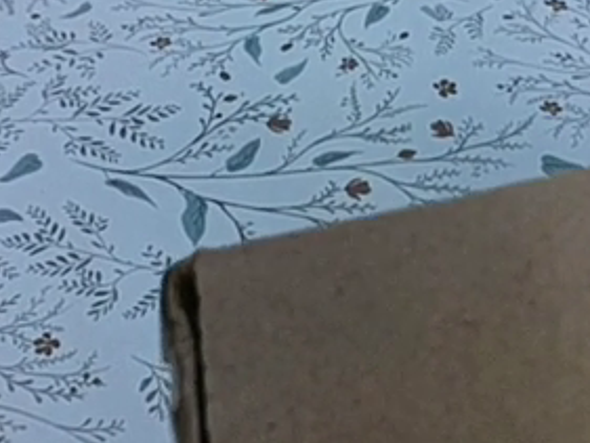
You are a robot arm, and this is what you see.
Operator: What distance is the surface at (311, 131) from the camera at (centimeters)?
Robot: 45.9
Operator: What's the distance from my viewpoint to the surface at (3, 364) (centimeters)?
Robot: 37.1
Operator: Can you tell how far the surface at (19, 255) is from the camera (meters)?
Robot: 0.413
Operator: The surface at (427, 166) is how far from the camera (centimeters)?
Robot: 43.8
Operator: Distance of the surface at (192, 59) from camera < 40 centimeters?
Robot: no
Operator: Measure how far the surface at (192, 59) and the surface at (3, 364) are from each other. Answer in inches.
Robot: 10.0
